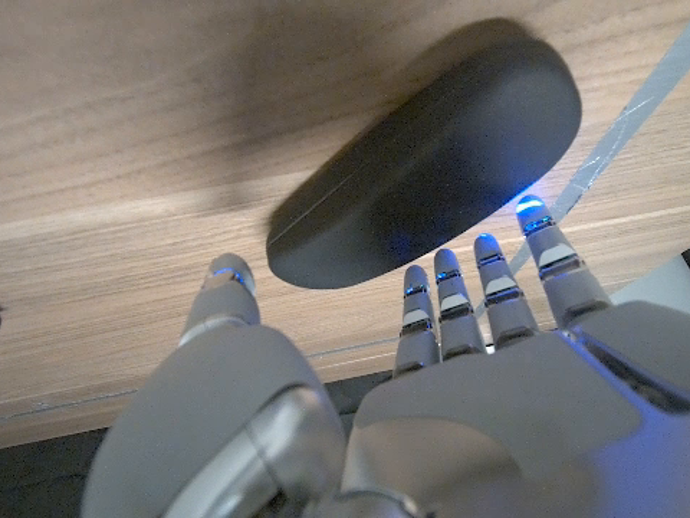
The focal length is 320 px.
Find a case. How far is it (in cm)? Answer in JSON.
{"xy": [434, 151], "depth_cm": 11.8}
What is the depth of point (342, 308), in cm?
31.2
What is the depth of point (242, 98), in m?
0.114
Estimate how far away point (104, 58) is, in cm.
9.6
